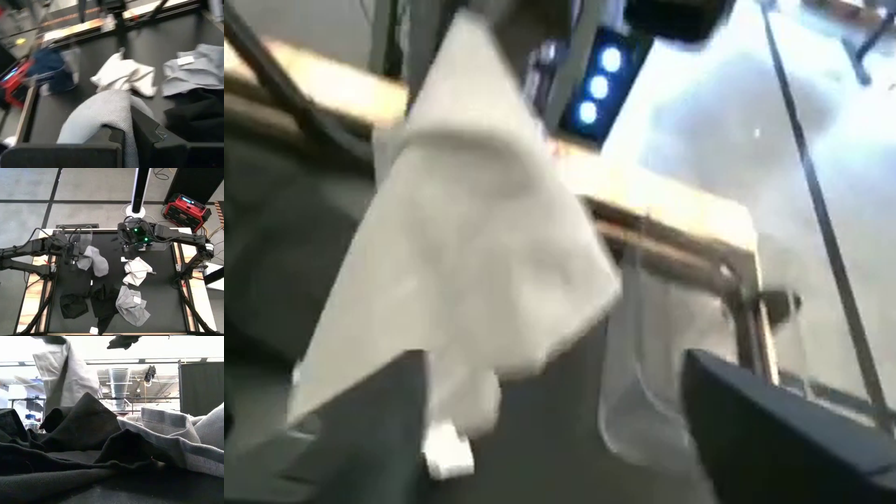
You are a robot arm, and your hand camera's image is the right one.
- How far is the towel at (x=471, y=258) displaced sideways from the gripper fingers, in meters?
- 0.027 m to the left.
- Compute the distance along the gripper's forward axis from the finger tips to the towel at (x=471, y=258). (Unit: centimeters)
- ~8.8 cm.
